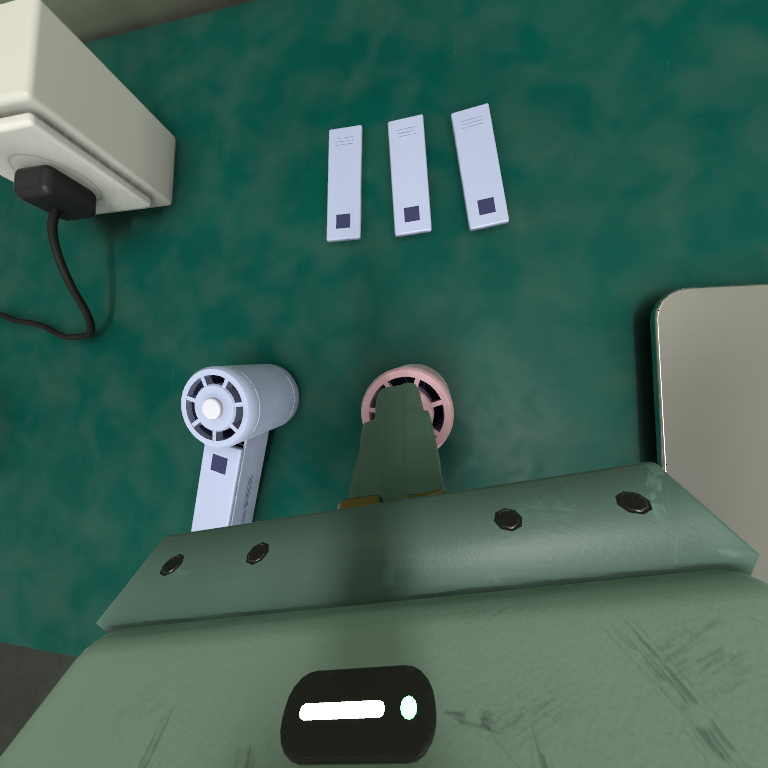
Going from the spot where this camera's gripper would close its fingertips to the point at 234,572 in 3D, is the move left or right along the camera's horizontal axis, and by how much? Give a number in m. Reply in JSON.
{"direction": "left", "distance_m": 0.038}

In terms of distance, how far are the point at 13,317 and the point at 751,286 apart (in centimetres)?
61.6

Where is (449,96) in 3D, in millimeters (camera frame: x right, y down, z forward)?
(54, -236, 244)

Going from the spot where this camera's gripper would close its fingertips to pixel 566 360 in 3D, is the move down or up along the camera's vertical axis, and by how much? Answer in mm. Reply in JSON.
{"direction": "up", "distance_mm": 26}

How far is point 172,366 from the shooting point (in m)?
0.272

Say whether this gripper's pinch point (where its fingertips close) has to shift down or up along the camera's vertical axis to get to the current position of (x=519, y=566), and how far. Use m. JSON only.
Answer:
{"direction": "down", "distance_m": 0.019}

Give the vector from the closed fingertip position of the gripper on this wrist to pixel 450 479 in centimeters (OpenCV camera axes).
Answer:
(4.1, 6.3, 7.1)

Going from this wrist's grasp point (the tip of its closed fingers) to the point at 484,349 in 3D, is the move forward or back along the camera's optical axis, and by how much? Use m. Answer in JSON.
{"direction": "forward", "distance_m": 0.073}

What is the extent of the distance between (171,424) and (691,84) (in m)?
0.486

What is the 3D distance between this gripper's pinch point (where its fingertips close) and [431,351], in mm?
92

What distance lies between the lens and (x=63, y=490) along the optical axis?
0.284 metres

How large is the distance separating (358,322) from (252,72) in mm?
265

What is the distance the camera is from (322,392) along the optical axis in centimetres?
24.5

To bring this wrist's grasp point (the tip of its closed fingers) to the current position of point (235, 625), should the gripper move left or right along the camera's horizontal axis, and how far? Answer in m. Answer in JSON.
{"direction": "left", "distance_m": 0.034}

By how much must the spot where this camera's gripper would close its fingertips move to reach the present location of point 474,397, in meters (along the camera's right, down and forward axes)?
(0.060, 0.001, 0.072)

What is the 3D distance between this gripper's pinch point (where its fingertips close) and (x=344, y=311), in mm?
125

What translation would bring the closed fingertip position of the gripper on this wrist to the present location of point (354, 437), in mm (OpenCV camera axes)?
(-32, 34, 86)

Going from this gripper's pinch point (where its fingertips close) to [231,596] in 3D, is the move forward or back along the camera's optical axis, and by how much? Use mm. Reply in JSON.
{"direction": "back", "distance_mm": 98}

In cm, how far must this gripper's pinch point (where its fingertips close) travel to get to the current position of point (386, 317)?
10.9

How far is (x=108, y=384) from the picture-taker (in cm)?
28.3
